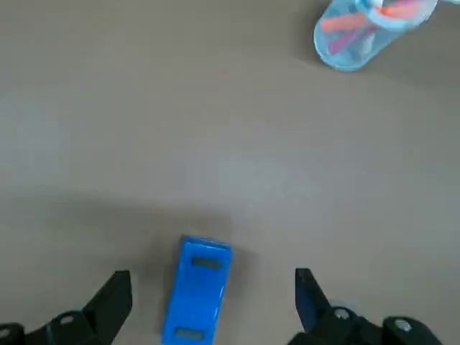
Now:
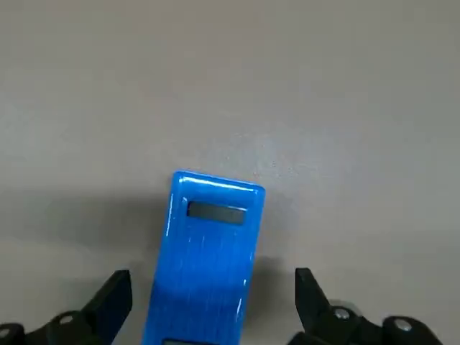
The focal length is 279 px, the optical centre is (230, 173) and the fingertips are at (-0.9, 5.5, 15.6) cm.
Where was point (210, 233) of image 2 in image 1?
[202, 274]
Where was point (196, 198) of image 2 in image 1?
[195, 255]
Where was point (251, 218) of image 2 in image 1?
[224, 266]
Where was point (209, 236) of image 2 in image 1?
[201, 275]
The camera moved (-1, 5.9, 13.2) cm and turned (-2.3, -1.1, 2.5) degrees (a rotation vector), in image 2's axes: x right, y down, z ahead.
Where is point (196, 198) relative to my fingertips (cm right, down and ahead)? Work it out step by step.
Match in image 1: (195, 255)
Lens distortion: small
With the camera's turn undone = (195, 255) rotated by (2.3, 1.1, -2.5) degrees = (204, 244)
Parallax in y = 244 − 198 = 46 px
Pixels from centre = 244 − 173 = 71 px
Depth = (focal length × move down − pixels from centre × move ahead) ÷ parallax = (279 × 5.9 − 71 × 13.2) ÷ 46 = (1646.1 − 937.2) ÷ 46 = 708.9 ÷ 46 = 15.4 cm
Right of the camera = (x − centre x) × depth ÷ focal length = (196 − 230) × 15.4 ÷ 279 = -1.9 cm
Down from the camera = (y − centre y) × depth ÷ focal length = (198 − 173) × 15.4 ÷ 279 = 1.4 cm
Offset = (right, down, depth) − fingertips = (-1.9, 1.4, 15.4) − (-0.9, 5.5, 15.6) = (-1.0, -4.1, -0.2) cm
Between the fingers? no
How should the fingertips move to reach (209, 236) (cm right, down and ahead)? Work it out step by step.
Match in image 1: (201, 275)
Lens distortion: small, but the parallax is too slight for a reliable depth
Depth by eye ≈ 14.8 cm
Right of the camera = (x − centre x) × depth ÷ focal length = (209 − 230) × 14.8 ÷ 279 = -1.1 cm
Down from the camera = (y − centre y) × depth ÷ focal length = (236 − 173) × 14.8 ÷ 279 = 3.3 cm
Offset = (right, down, depth) − fingertips = (-1.1, 3.3, 14.8) − (-0.9, 5.5, 15.6) = (-0.2, -2.2, -0.8) cm
Between the fingers? no
